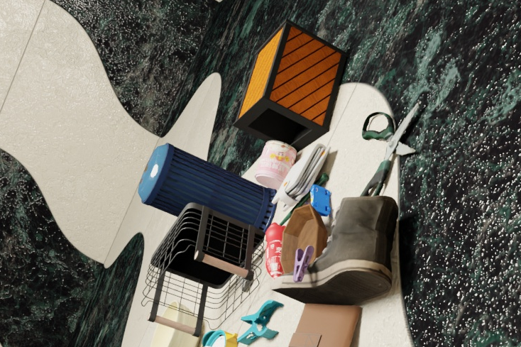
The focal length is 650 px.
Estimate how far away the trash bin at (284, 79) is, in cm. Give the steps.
Opposite edges: (302, 27), (264, 139)
Real span parallel to the image plane ≈ 22.7 cm
Span in pixels = √((302 − 264)² + (139 − 27)²) = 118 px
Distance from the camera = focal length × real span / span in pixels = 650 × 22.7 / 118 = 125.0 cm
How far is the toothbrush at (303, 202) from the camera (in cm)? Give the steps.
Opposite edges: (268, 230), (326, 173)
Real span parallel to the image plane ≈ 14.5 cm
Span in pixels = √((326 − 268)² + (230 − 173)²) = 81 px
Distance from the camera = focal length × real span / span in pixels = 650 × 14.5 / 81 = 116.4 cm
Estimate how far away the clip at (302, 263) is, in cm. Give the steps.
Opposite edges: (309, 245), (293, 282)
Real span parallel to the image plane ≈ 5.1 cm
Span in pixels = √((309 − 293)² + (282 − 245)²) = 40 px
Distance from the camera = focal length × real span / span in pixels = 650 × 5.1 / 40 = 82.9 cm
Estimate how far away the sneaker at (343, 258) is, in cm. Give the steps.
Opposite edges: (271, 284), (391, 283)
Real span parallel to the image plane ≈ 16.3 cm
Span in pixels = √((391 − 271)² + (284 − 283)²) = 120 px
Distance from the camera = focal length × real span / span in pixels = 650 × 16.3 / 120 = 88.3 cm
